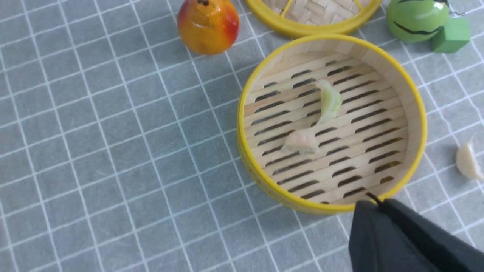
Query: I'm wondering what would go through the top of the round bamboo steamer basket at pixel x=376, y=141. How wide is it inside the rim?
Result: 0.21 m
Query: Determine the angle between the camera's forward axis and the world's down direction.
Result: 13°
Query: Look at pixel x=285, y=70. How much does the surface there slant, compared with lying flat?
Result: 8°
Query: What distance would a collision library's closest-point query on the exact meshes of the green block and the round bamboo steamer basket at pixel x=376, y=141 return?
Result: 0.10 m
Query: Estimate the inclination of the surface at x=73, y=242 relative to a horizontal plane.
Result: 0°
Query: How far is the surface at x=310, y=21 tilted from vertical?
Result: 81°
